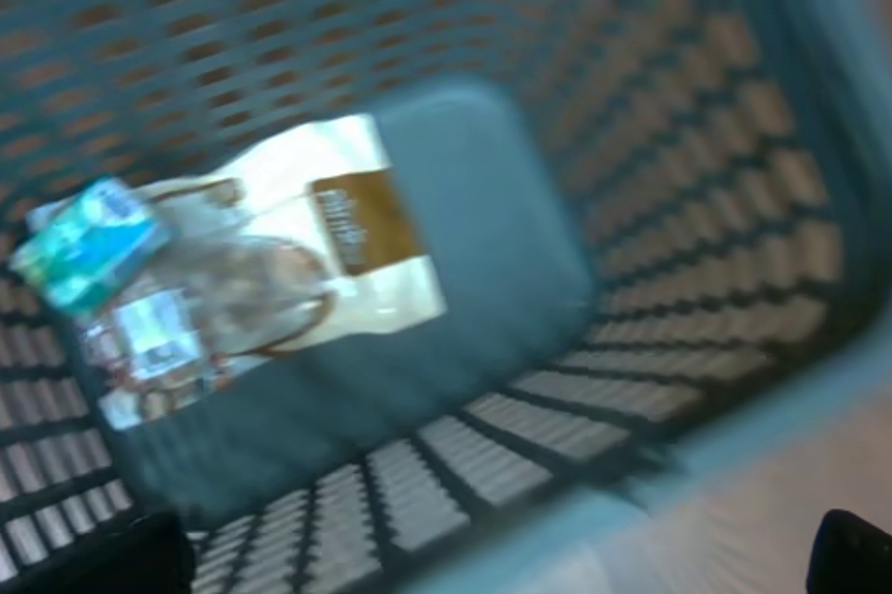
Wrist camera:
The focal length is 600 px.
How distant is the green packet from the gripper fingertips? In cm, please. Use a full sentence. Distance from the claw tips to the green packet is estimated at 35.4 cm.
